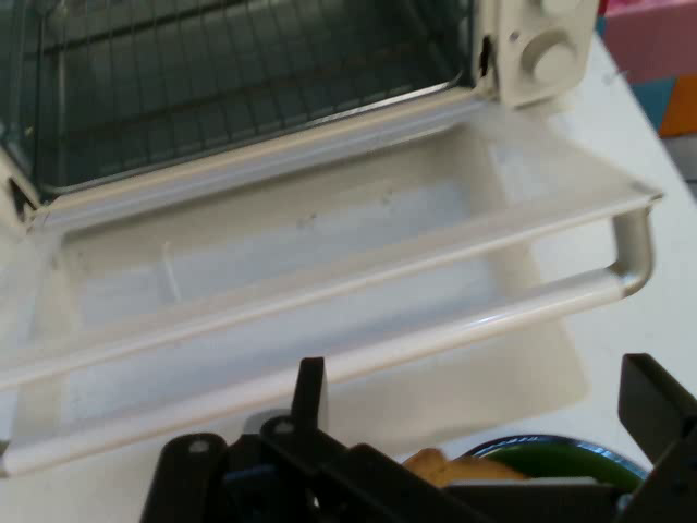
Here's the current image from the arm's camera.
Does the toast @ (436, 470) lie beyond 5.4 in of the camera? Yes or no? Yes
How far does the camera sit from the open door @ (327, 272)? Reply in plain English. 13.7 in, roughly.
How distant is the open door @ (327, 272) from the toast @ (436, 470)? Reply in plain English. roughly 4.5 in
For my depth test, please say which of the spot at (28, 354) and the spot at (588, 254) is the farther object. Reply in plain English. The spot at (588, 254), it's more distant.
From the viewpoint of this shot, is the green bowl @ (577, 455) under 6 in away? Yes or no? No
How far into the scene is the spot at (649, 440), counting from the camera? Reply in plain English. Approximately 6.0 in.
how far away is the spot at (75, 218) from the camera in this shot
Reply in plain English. Close to 20.5 in.
